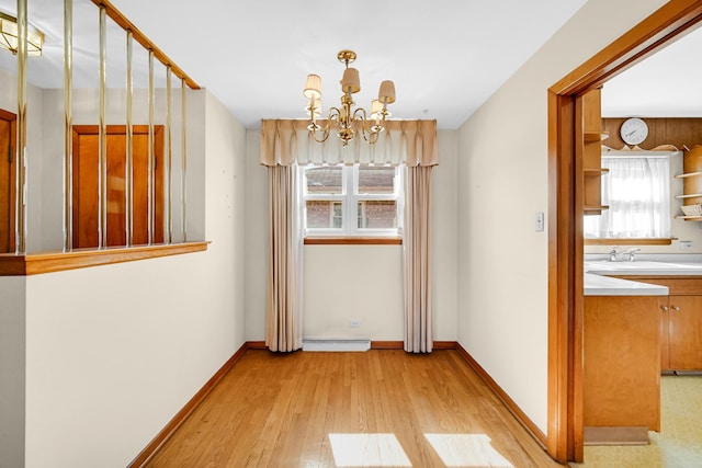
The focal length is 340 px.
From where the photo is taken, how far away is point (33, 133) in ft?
8.68

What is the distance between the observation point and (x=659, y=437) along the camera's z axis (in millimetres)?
2023

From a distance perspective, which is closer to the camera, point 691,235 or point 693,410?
point 693,410

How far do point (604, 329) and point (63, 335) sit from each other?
2668mm

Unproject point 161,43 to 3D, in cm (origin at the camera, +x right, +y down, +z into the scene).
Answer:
(-113, -114, 201)

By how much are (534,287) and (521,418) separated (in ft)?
2.88

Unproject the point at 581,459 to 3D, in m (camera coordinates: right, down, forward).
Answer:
(1.25, 1.22, 1.81)

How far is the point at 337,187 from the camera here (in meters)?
3.73

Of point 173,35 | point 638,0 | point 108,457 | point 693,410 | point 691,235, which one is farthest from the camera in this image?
point 691,235

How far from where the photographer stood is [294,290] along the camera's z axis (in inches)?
136

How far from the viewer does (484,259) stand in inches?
115

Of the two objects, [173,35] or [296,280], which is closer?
[173,35]

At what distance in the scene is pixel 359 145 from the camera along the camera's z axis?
337 centimetres

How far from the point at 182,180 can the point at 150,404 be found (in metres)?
1.50

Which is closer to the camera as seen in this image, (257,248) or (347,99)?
(347,99)

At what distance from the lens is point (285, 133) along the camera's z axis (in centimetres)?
335

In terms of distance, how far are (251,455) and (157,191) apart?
1919mm

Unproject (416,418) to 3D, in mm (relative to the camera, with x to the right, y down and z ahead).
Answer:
(439, 1240, 2256)

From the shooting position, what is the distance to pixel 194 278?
2418mm

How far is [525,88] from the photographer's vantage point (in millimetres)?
2199

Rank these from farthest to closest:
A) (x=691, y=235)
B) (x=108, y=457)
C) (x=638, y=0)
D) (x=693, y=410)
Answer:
(x=691, y=235), (x=693, y=410), (x=108, y=457), (x=638, y=0)

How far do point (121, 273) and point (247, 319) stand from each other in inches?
80.1

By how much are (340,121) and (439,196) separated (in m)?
1.97
